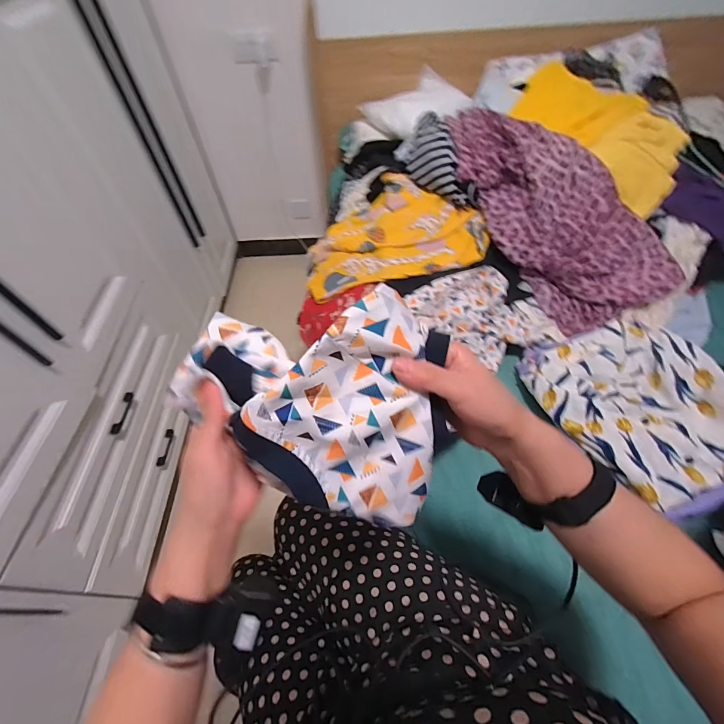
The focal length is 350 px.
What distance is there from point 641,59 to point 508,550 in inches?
51.62

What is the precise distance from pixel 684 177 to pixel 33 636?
153.4cm

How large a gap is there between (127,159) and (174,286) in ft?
1.23

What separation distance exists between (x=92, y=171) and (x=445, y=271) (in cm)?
87.9

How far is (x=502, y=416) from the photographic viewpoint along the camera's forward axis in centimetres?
27.1

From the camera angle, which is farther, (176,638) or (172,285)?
(172,285)

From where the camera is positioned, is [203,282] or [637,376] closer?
[637,376]

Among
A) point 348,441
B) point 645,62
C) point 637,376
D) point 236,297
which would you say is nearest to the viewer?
point 348,441

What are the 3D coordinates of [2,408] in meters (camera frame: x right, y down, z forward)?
(-0.616, 0.079, 0.605)

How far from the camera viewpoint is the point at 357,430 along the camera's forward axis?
267mm

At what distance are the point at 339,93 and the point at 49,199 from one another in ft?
3.20

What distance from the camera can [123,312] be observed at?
909mm

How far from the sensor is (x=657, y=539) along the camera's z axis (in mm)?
267

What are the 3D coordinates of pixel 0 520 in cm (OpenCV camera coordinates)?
(-59.5, 26.0, 58.1)

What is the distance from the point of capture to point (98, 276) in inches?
32.87

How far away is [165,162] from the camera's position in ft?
3.69

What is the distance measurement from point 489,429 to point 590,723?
18.0cm

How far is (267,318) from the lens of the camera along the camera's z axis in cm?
169.6

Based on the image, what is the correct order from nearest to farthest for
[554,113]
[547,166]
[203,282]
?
[547,166] < [554,113] < [203,282]

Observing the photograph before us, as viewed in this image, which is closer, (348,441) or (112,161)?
(348,441)

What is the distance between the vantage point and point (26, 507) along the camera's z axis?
626 mm

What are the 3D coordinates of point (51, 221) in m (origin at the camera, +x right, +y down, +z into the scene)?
(-0.628, -0.284, 0.715)

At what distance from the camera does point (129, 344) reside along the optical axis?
932mm
